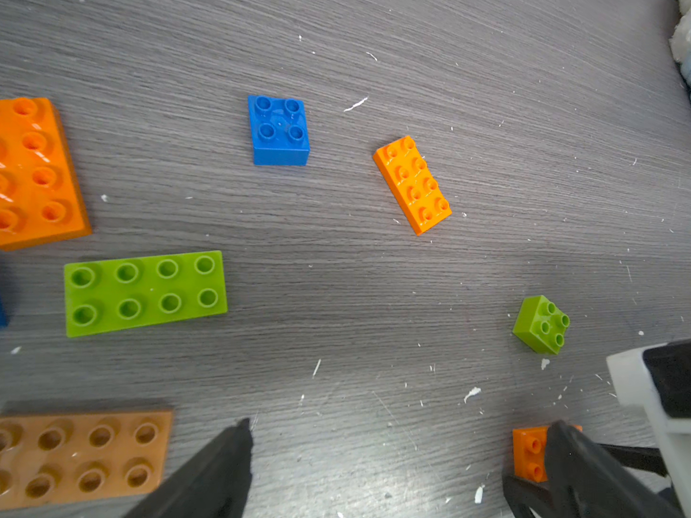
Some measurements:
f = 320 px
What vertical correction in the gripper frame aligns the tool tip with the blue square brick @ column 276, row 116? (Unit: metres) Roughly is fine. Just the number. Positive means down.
-0.08
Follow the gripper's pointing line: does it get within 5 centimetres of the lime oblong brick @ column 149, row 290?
No
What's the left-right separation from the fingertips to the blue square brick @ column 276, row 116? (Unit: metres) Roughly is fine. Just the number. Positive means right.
-0.07
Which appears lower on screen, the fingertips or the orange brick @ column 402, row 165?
The fingertips
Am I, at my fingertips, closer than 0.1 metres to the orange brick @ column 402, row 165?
No
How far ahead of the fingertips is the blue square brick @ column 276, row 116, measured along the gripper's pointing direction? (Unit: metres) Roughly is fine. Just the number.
0.14
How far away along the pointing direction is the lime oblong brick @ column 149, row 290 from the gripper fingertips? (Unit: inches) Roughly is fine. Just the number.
3
